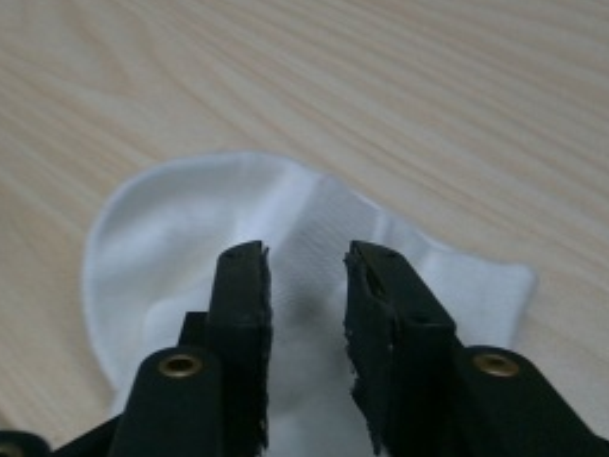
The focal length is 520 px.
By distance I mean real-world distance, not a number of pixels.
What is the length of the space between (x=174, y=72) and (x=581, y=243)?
0.134 m

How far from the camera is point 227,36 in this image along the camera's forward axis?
0.598 ft

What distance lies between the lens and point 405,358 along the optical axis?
0.234 feet

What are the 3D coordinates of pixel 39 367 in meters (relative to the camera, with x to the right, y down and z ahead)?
(-0.065, 0.034, 0.121)

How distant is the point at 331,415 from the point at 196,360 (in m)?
0.060

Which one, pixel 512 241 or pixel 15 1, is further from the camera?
pixel 15 1

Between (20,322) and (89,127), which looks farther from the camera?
(89,127)

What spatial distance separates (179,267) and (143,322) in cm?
1.4

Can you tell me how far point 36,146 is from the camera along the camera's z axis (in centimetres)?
15.6

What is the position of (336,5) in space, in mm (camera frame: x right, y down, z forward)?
(11, -80, 192)

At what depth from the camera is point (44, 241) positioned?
139 mm

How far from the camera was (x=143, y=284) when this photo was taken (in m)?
0.104

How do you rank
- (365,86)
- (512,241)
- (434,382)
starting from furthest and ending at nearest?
(365,86) → (512,241) → (434,382)

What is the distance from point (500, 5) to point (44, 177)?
6.54 inches

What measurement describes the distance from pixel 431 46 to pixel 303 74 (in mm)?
45

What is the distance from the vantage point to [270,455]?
11.3 centimetres

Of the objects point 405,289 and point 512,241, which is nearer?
point 405,289

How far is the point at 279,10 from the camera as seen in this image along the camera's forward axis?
0.190 metres

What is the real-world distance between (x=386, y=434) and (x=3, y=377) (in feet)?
0.319

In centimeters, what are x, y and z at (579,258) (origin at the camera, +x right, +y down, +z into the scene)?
(7.2, 0.8, 14.1)

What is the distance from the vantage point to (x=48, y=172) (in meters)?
0.151

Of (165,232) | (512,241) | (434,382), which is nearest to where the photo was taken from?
(434,382)

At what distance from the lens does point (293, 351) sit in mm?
115
